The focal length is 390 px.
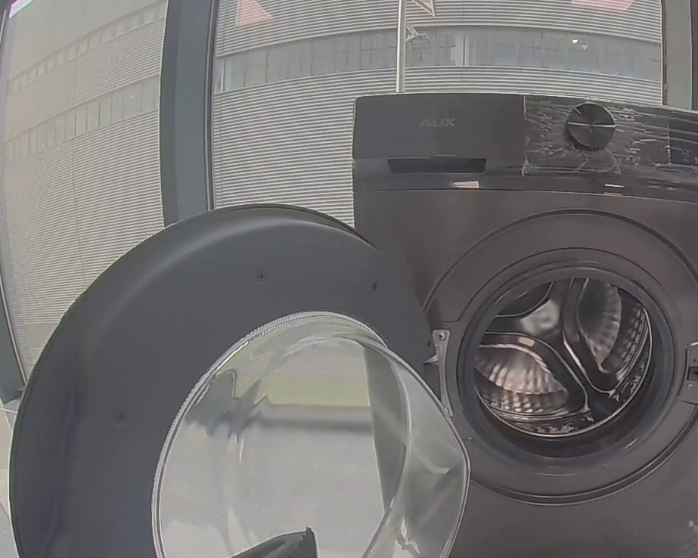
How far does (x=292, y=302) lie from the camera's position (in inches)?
12.29

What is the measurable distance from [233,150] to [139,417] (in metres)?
1.214

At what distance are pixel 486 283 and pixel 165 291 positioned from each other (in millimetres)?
369

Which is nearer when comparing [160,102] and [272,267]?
[272,267]

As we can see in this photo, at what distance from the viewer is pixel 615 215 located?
40.6cm

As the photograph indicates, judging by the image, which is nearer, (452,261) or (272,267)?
(272,267)

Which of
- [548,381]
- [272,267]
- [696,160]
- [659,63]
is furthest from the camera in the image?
[659,63]

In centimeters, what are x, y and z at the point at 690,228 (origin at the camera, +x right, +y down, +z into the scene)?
(41.9, -8.2, 37.3)

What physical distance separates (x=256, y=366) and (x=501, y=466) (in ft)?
1.392

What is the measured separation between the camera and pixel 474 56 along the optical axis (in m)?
1.022

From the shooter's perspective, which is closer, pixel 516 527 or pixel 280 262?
pixel 280 262

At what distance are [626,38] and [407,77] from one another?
25.48 inches

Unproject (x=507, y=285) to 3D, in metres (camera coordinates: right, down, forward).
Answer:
(0.196, 0.005, 0.470)

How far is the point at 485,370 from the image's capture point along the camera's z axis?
2.440ft

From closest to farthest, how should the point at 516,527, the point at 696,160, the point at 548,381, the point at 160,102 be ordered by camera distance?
the point at 696,160 < the point at 516,527 < the point at 548,381 < the point at 160,102

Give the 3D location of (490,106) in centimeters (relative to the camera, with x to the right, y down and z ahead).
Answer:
(15.6, -21.3, 44.0)

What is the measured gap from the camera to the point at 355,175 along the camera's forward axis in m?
0.508

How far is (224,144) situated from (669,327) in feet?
4.360

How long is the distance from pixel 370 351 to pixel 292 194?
3.223 feet

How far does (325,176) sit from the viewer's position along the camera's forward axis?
1.221m

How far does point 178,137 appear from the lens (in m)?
1.200

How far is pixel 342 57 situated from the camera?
45.20 inches

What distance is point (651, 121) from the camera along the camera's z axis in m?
0.375
